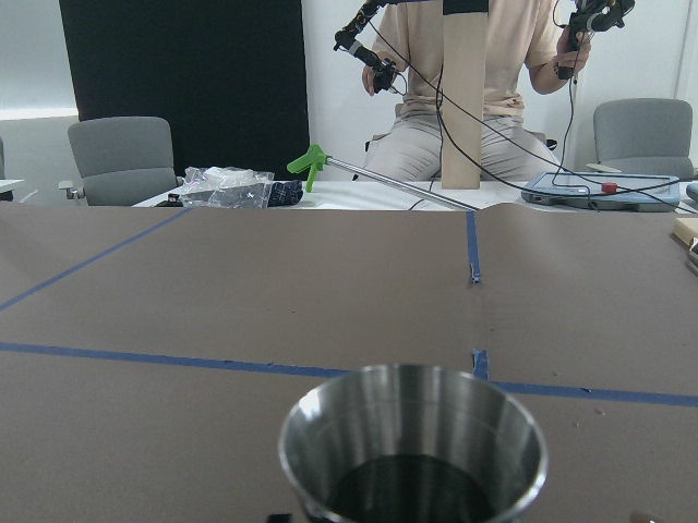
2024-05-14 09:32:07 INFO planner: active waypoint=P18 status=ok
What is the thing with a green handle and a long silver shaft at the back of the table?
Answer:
A reacher grabber tool
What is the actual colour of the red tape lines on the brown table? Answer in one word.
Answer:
Blue
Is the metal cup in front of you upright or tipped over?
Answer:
Upright
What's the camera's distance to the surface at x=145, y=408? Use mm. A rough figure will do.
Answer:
I'd estimate 296 mm.
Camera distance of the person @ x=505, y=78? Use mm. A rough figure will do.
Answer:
Roughly 1596 mm from the viewpoint.
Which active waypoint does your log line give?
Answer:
The active waypoint is P18.
